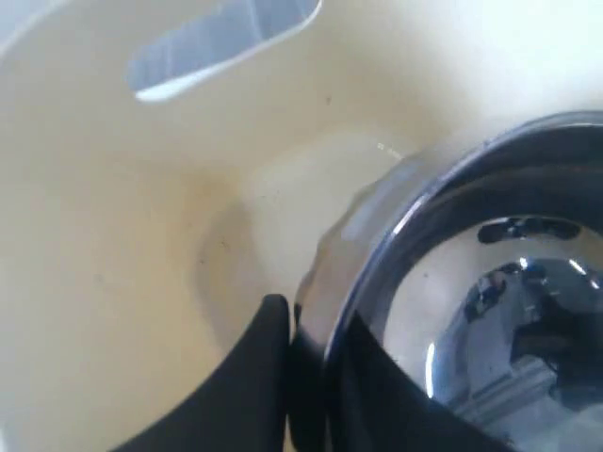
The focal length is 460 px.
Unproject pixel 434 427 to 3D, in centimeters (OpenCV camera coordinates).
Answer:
(1.9, 3.1, 6.5)

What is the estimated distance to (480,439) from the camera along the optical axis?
0.202 feet

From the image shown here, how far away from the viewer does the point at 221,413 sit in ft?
0.223

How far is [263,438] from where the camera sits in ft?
0.204

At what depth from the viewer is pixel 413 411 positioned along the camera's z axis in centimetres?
6.9

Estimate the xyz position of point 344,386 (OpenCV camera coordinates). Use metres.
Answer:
(0.007, 0.030, 0.078)

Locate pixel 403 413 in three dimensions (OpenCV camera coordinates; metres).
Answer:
(0.015, 0.030, 0.068)

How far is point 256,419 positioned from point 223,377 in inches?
0.57

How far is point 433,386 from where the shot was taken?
5.17 inches

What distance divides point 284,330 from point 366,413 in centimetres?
3.2

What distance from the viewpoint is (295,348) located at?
9.5 cm

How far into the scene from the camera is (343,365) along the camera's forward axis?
84mm

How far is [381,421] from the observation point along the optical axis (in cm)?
6.6

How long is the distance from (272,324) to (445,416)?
1.60 inches

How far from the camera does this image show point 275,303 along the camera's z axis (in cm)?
11.1
